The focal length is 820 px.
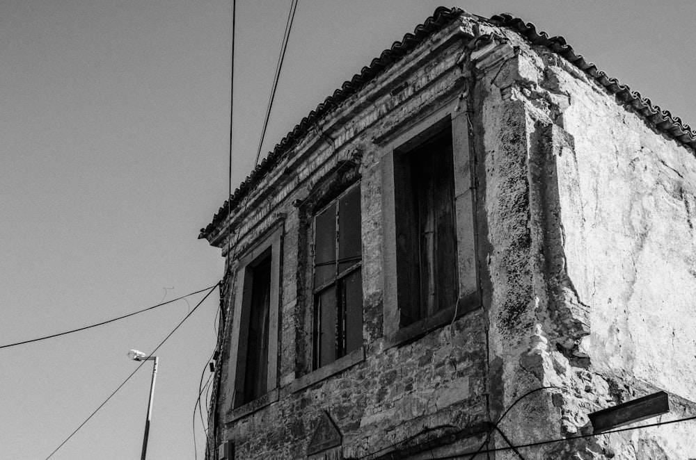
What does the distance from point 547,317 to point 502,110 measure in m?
1.86

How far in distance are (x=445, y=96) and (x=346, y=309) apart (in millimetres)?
2382

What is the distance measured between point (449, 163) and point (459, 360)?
2.06 meters

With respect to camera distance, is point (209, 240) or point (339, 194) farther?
point (209, 240)

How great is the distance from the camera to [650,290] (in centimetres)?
702

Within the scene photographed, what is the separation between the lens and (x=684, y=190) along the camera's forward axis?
8148 mm

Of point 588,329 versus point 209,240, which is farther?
point 209,240

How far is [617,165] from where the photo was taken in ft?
24.0

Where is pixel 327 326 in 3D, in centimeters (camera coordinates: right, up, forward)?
(-22, -101, 859)

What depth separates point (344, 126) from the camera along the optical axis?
8898mm

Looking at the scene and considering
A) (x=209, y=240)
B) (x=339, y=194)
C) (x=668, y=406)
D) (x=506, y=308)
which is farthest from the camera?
(x=209, y=240)

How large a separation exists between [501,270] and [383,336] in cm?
148

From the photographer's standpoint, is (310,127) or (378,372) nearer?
(378,372)

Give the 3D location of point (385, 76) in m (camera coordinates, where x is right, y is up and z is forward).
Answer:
(0.38, 1.54, 8.23)

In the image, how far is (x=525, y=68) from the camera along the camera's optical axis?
700 cm

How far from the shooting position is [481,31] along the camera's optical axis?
736 centimetres

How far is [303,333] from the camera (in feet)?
28.9

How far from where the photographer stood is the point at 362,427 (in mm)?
7203

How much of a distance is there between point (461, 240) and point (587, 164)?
49.3 inches

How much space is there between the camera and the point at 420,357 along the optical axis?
6.84 m

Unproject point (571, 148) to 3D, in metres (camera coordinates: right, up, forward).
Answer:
(1.85, 0.68, 6.79)

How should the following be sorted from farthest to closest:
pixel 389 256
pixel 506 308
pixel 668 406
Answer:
1. pixel 389 256
2. pixel 506 308
3. pixel 668 406

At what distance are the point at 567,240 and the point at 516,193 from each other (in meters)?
0.55
